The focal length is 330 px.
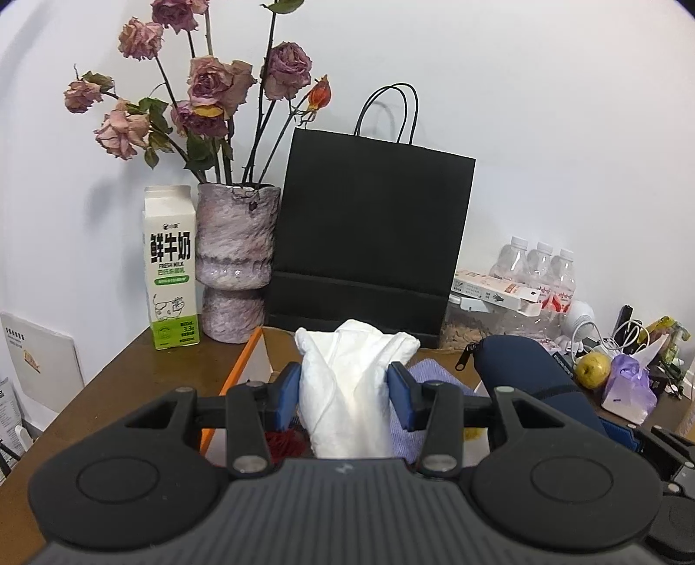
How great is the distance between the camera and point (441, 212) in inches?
16.46

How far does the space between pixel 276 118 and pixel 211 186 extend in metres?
0.18

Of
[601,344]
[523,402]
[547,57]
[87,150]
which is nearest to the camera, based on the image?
[523,402]

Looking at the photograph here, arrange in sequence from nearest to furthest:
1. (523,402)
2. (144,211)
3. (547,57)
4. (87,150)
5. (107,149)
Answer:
(523,402), (107,149), (144,211), (547,57), (87,150)

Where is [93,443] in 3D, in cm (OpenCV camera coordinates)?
(-5.8, 3.5, 5.1)

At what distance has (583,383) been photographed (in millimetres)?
462

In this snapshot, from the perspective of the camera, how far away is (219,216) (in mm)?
408

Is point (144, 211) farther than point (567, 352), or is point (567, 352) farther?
point (567, 352)

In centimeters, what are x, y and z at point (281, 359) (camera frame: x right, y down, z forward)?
(-8.4, 9.2, 41.5)

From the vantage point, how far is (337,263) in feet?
1.47

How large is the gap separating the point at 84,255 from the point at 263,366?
21.19 inches

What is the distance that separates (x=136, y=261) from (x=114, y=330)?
19.1 centimetres

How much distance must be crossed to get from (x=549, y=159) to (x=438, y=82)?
0.851 ft

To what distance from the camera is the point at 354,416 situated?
13.0 cm

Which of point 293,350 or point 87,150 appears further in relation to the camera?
point 87,150

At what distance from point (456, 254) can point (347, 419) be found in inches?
14.07

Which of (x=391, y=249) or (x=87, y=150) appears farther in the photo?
(x=87, y=150)

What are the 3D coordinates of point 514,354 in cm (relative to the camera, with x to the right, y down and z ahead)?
(11.7, 4.5, 20.0)

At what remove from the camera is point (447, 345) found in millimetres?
496

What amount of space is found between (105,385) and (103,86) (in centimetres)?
41.9

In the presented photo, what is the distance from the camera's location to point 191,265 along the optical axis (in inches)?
16.53

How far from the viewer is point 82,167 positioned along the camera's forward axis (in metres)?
0.49

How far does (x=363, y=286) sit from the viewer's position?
1.499 feet
